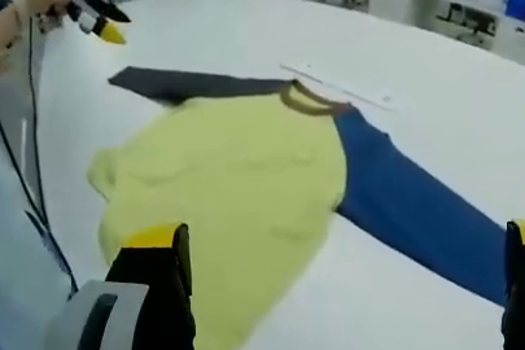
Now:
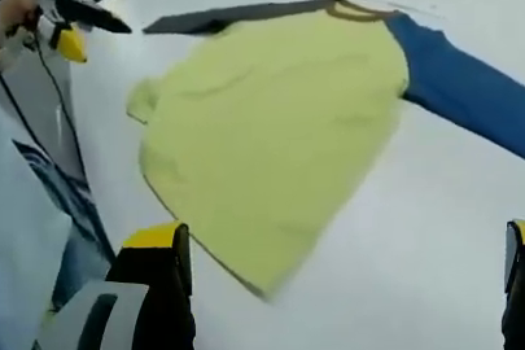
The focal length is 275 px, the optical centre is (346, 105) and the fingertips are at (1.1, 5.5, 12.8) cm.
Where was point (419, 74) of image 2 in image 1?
[356, 185]
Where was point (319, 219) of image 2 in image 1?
[249, 321]
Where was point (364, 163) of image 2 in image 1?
[291, 278]
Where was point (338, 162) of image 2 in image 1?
[268, 274]
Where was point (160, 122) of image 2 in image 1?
[117, 203]
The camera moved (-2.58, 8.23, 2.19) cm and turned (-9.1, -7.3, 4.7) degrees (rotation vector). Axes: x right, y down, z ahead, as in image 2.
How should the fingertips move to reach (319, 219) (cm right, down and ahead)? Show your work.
In image 1: (249, 321)
Lens distortion: too large to triangulate
Depth ≈ 19.3 cm
Right of the camera ≈ -2.0 cm
Down from the camera ≈ 8.5 cm
Offset = (right, down, depth) − fingertips = (-2.0, 8.5, 19.3) − (1.1, 5.5, 12.8) = (-3.1, 3.0, 6.5) cm
Would closing now pinch that exact spot? no
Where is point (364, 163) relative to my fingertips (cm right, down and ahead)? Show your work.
In image 1: (291, 278)
Lens distortion: too large to triangulate
Depth ≈ 23.1 cm
Right of the camera = (x − centre x) × depth / focal length = (364 − 346) × 23.1 / 275 = 1.5 cm
Down from the camera = (y − centre y) × depth / focal length = (163 − 105) × 23.1 / 275 = 4.9 cm
Offset = (right, down, depth) − fingertips = (1.5, 4.9, 23.1) − (1.1, 5.5, 12.8) = (0.4, -0.6, 10.3) cm
Would closing now pinch that exact spot? no
